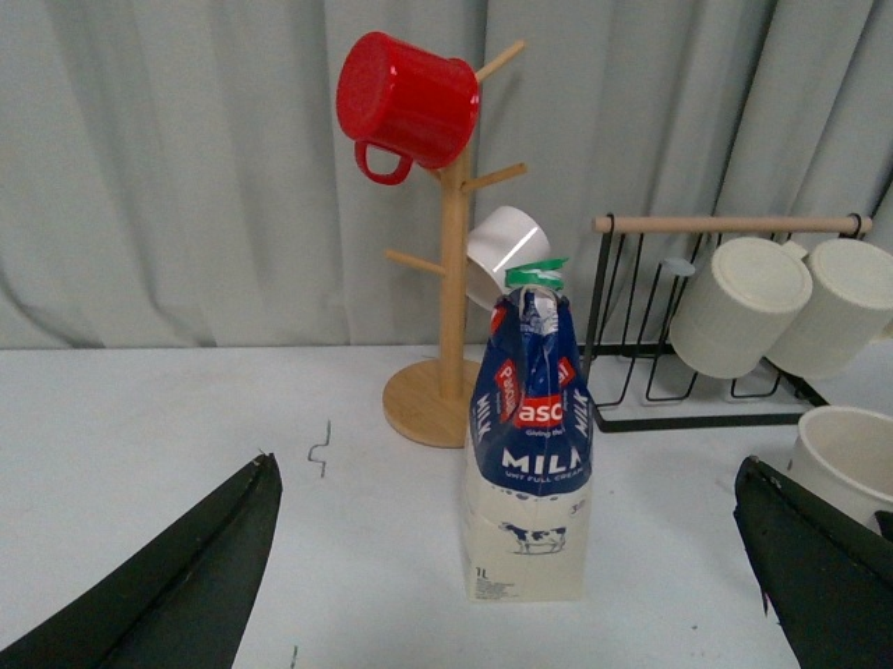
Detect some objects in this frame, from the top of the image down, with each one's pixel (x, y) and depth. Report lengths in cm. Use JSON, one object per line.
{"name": "red mug", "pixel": [403, 99], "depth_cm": 33.0}
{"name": "white mug", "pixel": [508, 237], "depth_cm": 46.1}
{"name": "white mug", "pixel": [751, 290], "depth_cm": 40.8}
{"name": "white mug", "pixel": [850, 305], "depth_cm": 41.1}
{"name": "black metal dish rack", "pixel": [628, 324], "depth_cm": 56.4}
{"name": "wooden mug tree", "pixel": [427, 402], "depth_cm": 51.0}
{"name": "white mug", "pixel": [842, 455], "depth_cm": 40.7}
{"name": "milk carton", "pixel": [526, 485], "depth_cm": 28.2}

